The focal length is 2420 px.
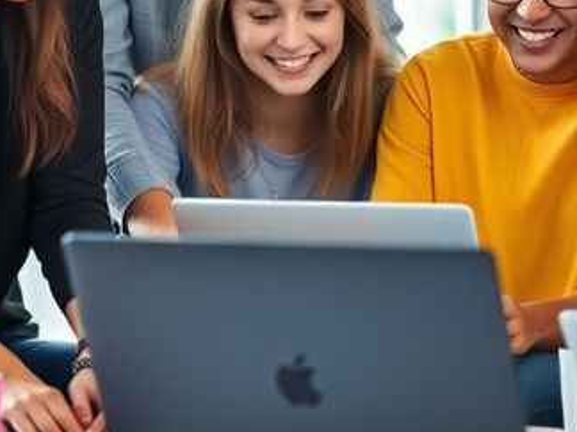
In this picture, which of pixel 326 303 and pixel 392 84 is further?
pixel 392 84

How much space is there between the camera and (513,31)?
126 inches

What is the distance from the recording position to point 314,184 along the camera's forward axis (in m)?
3.34

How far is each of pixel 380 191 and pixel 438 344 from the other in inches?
60.5

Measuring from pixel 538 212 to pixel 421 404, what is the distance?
1.48 meters

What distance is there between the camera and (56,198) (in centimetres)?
304

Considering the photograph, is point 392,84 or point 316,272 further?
point 392,84

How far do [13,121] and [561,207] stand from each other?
0.73 meters

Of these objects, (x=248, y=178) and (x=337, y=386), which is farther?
(x=248, y=178)

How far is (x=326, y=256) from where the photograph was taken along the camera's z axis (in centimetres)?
176

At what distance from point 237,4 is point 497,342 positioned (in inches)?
65.7

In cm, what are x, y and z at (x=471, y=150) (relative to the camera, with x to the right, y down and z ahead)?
(25, -9, 326)

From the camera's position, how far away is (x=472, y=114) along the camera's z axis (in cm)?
327

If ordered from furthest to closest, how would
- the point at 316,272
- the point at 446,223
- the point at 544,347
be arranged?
1. the point at 544,347
2. the point at 446,223
3. the point at 316,272

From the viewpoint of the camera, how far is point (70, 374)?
119 inches

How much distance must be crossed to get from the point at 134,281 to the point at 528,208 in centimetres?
142

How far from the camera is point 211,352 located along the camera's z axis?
183 centimetres

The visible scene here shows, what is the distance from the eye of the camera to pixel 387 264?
1723mm

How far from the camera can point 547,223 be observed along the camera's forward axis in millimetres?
3210

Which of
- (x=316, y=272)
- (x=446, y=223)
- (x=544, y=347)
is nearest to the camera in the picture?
(x=316, y=272)

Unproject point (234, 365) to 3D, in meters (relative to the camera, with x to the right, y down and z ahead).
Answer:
(-0.04, 0.11, 1.83)

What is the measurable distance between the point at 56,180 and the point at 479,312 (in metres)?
1.41

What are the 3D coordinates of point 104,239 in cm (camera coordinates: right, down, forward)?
(-14, 2, 185)
